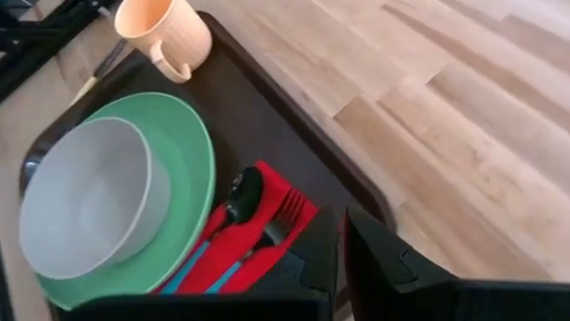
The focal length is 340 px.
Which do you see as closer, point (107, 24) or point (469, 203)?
point (469, 203)

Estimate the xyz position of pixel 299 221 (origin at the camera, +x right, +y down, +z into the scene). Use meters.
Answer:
(0.014, 0.058, 0.327)

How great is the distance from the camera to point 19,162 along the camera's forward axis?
1.779 ft

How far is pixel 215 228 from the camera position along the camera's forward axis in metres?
0.360

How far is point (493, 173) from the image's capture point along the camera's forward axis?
28.5 cm

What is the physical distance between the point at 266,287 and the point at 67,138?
0.419m

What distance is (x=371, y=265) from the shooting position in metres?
0.068

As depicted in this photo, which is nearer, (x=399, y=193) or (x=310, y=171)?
(x=399, y=193)

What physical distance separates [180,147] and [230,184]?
0.282ft

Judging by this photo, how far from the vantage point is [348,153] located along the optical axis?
344 mm

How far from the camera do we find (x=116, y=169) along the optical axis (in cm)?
43.0

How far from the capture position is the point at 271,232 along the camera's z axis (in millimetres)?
336

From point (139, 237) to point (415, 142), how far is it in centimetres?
28.4

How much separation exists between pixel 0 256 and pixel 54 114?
0.217 metres

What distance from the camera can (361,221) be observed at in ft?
0.292

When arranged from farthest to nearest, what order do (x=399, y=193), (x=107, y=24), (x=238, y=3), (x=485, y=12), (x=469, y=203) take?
(x=107, y=24)
(x=238, y=3)
(x=485, y=12)
(x=399, y=193)
(x=469, y=203)

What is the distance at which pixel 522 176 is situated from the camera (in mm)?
275

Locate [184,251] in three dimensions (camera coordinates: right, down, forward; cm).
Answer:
(-9.6, 8.7, 33.2)

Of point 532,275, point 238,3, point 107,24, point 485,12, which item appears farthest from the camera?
point 107,24

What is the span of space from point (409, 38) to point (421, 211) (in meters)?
0.191

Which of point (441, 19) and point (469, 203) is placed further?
point (441, 19)

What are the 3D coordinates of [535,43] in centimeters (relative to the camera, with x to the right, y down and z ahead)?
(24.0, -11.2, 31.0)

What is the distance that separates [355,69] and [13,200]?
518mm
